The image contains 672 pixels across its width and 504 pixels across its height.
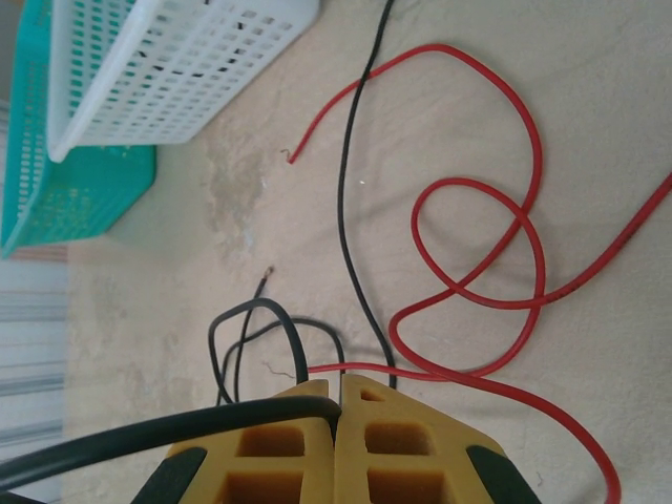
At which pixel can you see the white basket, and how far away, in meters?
[180,74], 0.266 meters

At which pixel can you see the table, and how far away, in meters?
(137, 314), 0.448 meters

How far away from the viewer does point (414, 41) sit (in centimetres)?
20.9

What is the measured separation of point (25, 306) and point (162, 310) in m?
0.46

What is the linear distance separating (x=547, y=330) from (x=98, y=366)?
54.9 centimetres

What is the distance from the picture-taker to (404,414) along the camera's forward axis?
0.07 m

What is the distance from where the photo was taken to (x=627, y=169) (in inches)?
5.48

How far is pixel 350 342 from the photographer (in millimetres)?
222

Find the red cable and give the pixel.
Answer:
(537, 173)

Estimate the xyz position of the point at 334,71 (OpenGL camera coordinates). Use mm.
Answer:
(1, 108, -251)

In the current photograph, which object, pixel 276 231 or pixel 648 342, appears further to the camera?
pixel 276 231

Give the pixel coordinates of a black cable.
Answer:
(158,432)

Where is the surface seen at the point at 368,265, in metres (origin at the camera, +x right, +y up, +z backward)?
(0.018, -0.008, -0.218)

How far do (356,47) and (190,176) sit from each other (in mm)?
209

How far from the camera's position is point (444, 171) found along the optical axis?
0.19 meters

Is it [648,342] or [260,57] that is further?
[260,57]

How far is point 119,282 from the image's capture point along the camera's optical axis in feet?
1.63

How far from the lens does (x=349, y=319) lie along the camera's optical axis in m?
0.22

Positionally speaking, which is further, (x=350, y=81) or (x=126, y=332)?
(x=126, y=332)

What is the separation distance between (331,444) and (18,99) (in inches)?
27.72

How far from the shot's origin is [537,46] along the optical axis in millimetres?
165
